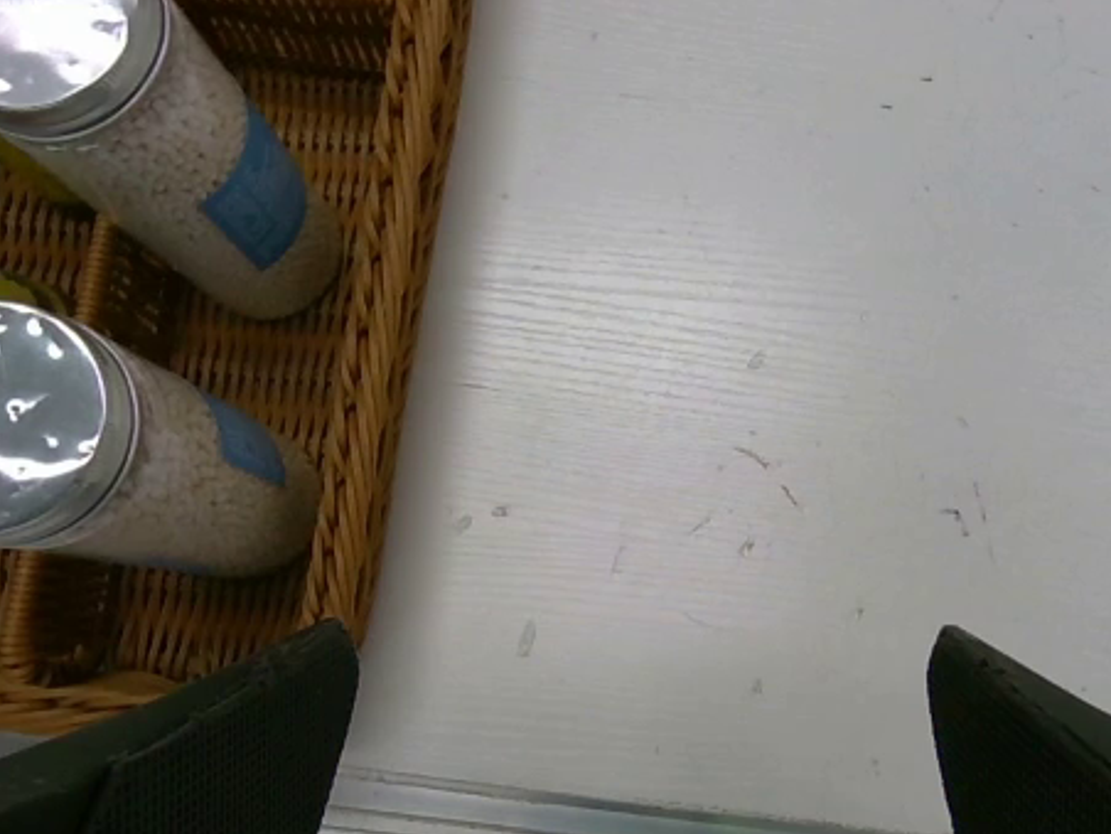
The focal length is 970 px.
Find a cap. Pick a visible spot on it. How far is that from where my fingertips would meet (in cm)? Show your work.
Where the fingertips would meet: at (638, 648), depth: about 14.9 cm
Cap: at (15, 414), depth: about 21.9 cm
Ahead = object depth - fingertip depth = 21.9 - 14.9 = 7.0 cm
Right of the fingertips: about -14.6 cm
Down from the fingertips: about -4.6 cm
Total distance = sqrt(ahead^2 + right^2 + down^2) = sqrt(7.0^2 + (-14.6)^2 + (-4.6)^2) = 16.8 cm
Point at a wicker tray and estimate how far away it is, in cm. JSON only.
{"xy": [337, 28], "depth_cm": 35.9}
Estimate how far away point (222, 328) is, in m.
0.379
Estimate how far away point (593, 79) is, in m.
0.398
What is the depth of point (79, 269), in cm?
38.0
